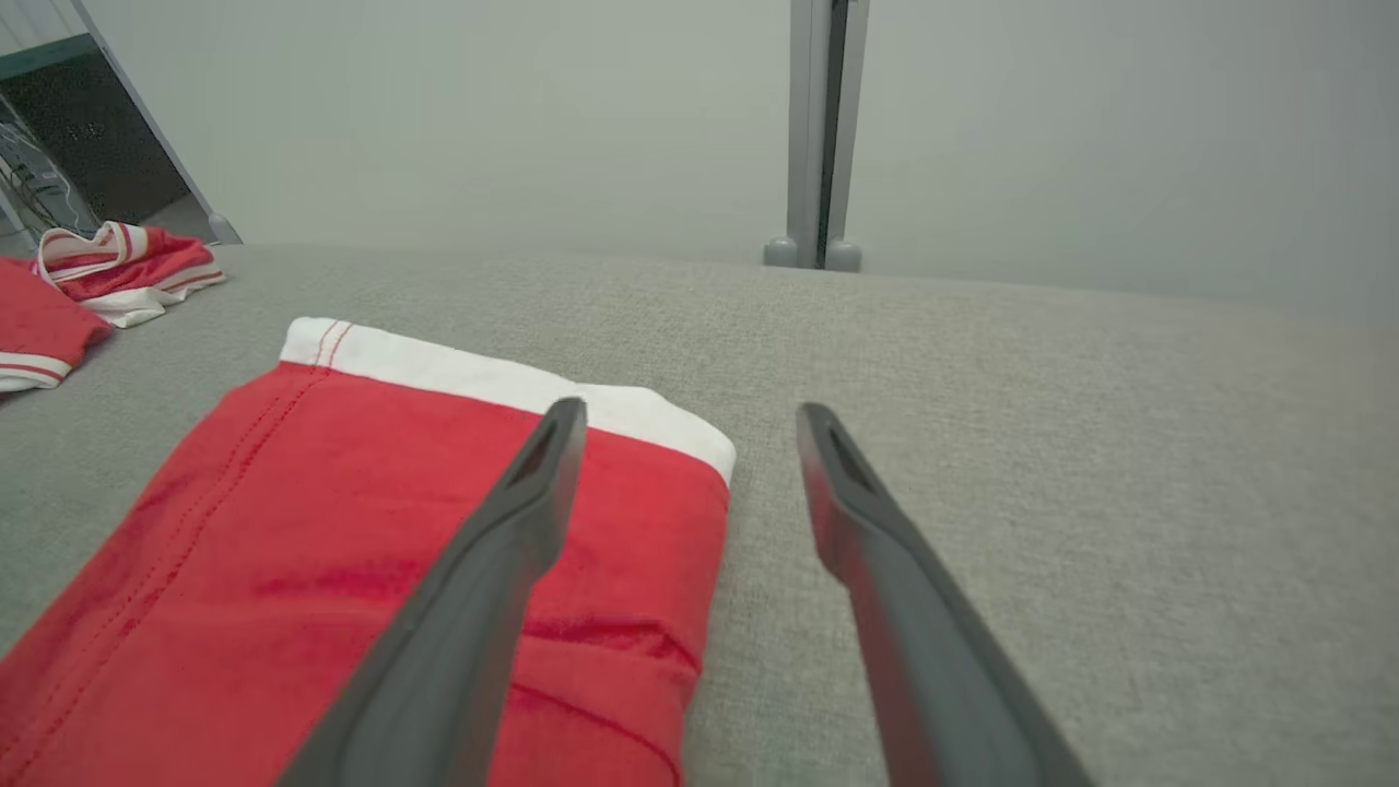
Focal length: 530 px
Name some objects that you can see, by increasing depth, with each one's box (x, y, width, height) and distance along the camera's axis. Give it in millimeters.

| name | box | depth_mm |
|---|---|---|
| red folded cloth | [0, 318, 734, 469] | 116 |
| red folded cloth | [31, 222, 194, 106] | 351 |

